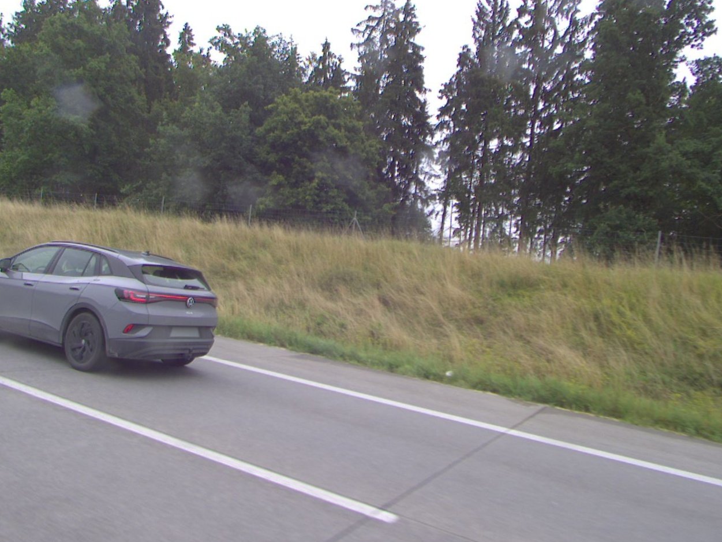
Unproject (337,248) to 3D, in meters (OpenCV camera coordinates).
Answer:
(-0.88, -0.81, 21.14)

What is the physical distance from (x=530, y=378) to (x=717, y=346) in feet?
18.4

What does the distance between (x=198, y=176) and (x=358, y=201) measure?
29.5 feet

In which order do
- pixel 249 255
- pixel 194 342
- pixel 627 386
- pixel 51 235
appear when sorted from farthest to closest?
pixel 51 235 > pixel 249 255 > pixel 627 386 > pixel 194 342

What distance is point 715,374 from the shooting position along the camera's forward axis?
13.1m

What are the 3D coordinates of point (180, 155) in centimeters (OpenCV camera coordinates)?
(-971, -596, 3040)

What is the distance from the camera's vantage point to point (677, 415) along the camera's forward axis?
988 centimetres

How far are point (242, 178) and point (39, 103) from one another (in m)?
21.3

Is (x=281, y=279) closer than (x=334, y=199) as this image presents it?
Yes

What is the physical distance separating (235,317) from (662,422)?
25.4ft

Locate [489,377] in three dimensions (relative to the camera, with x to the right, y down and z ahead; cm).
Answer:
(253, 201, 1135)

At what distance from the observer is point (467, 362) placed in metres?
11.8

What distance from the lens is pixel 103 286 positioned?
7.19 metres

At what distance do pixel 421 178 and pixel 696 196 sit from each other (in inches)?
802

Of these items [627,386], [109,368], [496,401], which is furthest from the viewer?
[627,386]

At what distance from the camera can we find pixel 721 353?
44.3 feet

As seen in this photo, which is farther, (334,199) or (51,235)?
(334,199)

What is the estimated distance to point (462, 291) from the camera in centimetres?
1689

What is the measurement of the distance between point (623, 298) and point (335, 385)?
10.3 meters

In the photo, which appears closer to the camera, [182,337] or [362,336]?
[182,337]

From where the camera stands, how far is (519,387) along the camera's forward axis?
11.1 metres

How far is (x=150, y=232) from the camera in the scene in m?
25.1

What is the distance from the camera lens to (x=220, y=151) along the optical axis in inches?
1189
